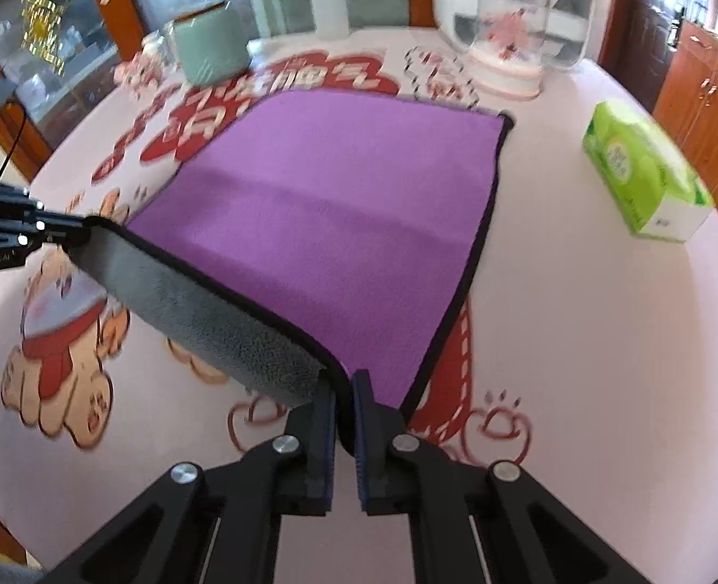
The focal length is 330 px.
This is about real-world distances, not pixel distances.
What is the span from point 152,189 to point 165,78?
1.385ft

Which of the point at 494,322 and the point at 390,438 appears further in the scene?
the point at 494,322

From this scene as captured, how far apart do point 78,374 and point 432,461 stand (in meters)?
0.27

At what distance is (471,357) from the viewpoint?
0.18 meters

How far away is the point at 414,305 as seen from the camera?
19.9 cm

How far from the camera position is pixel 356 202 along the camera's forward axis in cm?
24.3

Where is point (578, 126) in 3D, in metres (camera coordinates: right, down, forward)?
(0.276, -0.203, 0.301)

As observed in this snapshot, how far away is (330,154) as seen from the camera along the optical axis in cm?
27.4

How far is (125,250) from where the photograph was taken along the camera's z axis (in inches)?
7.22

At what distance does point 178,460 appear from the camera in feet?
0.53

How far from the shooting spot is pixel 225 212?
24.9cm

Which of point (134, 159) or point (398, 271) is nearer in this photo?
point (398, 271)

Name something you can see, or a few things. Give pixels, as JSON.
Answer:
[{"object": "green tissue box", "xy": [647, 182]}, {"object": "squeeze bottle", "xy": [331, 5]}]

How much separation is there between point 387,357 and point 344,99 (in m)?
0.29

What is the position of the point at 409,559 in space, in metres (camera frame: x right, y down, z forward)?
(0.029, 0.141, 0.130)

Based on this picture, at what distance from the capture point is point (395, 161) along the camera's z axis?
263 millimetres

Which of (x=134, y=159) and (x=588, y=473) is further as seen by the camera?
(x=134, y=159)

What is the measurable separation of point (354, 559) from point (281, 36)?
2.557 feet
